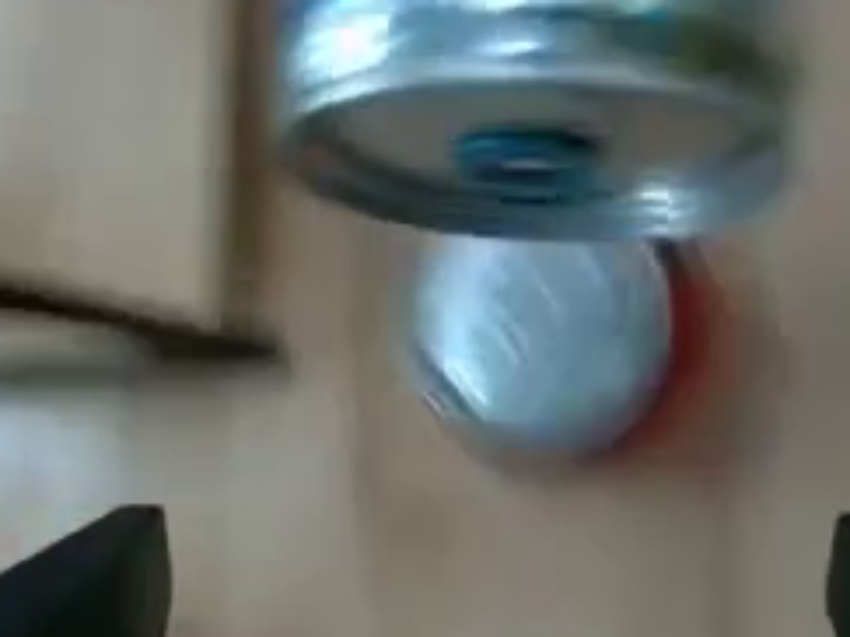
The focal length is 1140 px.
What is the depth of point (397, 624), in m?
0.36
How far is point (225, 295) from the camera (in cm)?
35.9
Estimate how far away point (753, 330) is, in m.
0.32
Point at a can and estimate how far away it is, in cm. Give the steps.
Position in the image: (554, 320)
Edge pixels: (410, 347), (701, 354)
Size in pixels = √((701 − 410)² + (354 − 347)²) = 291 px
Physical size ≈ 5.8 cm
Distance = focal length × physical size / size in pixels = 1140 × 5.8 / 291 = 22.7 cm
